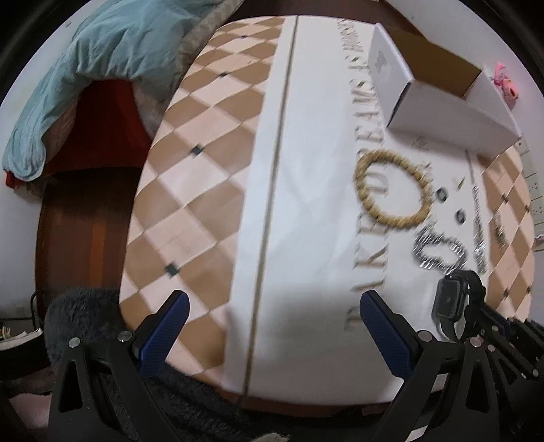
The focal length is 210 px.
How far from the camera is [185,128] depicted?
200 mm

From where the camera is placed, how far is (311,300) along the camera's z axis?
6.15 inches

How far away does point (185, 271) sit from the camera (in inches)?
6.81

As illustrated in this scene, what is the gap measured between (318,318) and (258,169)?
0.446 ft

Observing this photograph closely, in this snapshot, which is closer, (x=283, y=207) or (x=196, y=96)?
(x=283, y=207)

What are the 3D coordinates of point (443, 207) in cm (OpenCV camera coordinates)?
(16.6, -2.3, 15.2)

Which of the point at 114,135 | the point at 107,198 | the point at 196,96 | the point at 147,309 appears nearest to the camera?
the point at 147,309

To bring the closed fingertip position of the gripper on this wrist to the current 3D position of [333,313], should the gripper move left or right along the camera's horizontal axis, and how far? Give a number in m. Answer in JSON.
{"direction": "right", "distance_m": 0.049}

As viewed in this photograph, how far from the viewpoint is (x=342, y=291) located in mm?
154

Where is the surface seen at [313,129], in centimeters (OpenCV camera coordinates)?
(3.9, -9.7, 18.0)

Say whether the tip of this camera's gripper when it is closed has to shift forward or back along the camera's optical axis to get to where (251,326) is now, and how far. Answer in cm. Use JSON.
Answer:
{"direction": "forward", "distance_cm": 2.8}

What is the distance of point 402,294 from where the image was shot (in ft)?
0.48

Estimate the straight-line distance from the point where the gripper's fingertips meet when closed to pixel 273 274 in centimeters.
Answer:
3.3

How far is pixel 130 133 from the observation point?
0.35 m

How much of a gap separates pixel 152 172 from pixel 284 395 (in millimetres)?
260

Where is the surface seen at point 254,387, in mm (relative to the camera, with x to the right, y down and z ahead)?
(-16, 140, 148)

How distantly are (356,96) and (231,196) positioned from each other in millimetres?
174

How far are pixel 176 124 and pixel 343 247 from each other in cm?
22.3

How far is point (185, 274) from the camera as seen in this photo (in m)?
0.17

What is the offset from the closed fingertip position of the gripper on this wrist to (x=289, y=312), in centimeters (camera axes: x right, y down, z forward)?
(1.4, 3.0, 2.6)

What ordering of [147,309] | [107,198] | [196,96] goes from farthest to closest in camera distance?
1. [107,198]
2. [196,96]
3. [147,309]

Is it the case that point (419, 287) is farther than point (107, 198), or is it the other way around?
point (107, 198)

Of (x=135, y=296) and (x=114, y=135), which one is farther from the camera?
(x=114, y=135)

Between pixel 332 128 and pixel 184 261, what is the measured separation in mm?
186

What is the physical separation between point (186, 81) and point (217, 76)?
0.160 ft

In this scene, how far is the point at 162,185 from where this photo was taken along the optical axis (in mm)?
191

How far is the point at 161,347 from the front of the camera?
0.07 meters
